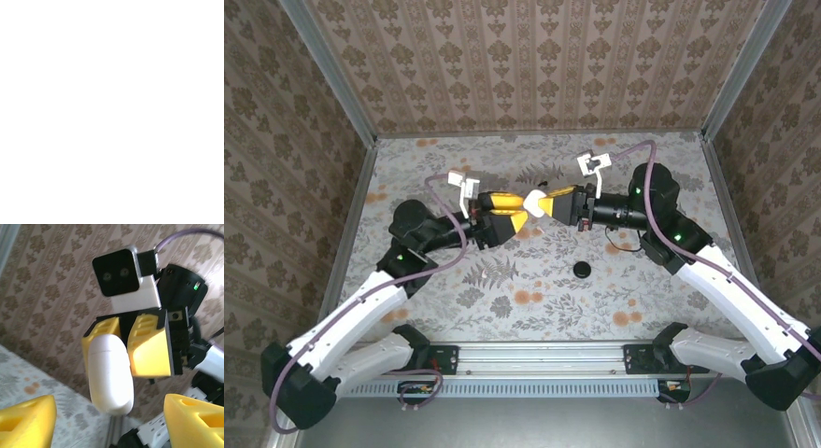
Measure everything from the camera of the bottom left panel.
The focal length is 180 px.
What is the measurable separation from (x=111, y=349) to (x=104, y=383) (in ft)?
0.06

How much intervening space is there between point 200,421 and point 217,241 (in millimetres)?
765

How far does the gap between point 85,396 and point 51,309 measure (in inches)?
16.15

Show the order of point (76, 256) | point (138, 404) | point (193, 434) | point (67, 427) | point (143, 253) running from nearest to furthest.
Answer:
point (193, 434), point (143, 253), point (67, 427), point (76, 256), point (138, 404)

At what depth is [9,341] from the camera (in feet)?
2.64

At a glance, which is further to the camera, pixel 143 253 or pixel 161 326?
pixel 143 253

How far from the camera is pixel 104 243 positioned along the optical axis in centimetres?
68.4

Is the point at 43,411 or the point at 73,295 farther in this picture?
the point at 73,295

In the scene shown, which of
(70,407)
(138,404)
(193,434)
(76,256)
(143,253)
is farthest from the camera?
(138,404)

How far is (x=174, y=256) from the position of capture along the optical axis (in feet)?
2.19

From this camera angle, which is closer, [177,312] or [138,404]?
[177,312]

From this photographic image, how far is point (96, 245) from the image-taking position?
687 millimetres

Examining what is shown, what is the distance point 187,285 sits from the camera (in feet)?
0.76

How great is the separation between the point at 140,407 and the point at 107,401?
76.7cm

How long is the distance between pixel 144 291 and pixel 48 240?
677mm

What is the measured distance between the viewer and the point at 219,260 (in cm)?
65.6

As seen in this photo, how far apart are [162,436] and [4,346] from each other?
2.438 ft

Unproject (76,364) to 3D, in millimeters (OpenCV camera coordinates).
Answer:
(-153, 125, 786)

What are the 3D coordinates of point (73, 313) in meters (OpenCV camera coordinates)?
(-0.159, -0.093, 0.745)

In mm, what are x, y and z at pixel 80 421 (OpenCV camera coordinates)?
(-107, 290, 610)

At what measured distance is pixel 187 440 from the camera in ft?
0.22

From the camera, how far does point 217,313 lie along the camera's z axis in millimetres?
690

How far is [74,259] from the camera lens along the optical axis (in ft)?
2.31
